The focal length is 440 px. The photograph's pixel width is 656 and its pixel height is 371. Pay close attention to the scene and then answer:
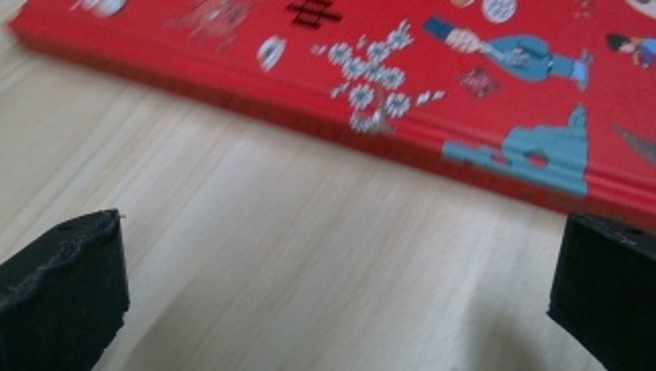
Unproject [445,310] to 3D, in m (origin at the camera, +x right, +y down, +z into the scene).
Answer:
(0.028, 0.030, 0.107)

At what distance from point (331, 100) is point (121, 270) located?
0.074 m

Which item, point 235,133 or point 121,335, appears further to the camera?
point 235,133

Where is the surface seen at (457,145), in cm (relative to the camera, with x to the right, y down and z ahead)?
(3.5, -1.1, 12.2)

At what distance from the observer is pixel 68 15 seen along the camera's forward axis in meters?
0.138

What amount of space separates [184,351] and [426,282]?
2.37 inches

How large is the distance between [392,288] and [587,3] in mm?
119

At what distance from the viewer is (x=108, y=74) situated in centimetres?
13.9

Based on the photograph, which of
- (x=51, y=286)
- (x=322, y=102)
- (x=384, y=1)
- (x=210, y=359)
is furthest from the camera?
(x=384, y=1)

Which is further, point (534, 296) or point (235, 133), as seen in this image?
point (235, 133)

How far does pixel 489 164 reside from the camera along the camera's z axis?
120 millimetres

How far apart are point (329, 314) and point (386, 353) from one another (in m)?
0.016

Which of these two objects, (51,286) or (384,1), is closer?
(51,286)

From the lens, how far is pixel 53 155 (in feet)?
0.400

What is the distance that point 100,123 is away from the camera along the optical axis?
0.424 feet

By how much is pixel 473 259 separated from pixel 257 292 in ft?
0.180

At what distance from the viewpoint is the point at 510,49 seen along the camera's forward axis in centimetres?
14.0

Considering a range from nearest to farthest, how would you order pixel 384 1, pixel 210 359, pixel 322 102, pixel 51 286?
pixel 51 286 → pixel 210 359 → pixel 322 102 → pixel 384 1

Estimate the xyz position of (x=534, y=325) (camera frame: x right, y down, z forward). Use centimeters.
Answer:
(4.9, 3.3, 10.6)

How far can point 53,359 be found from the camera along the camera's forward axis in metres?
0.059

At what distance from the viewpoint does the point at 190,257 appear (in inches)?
4.31

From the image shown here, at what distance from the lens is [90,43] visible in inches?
5.25

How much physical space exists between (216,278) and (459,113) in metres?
0.079
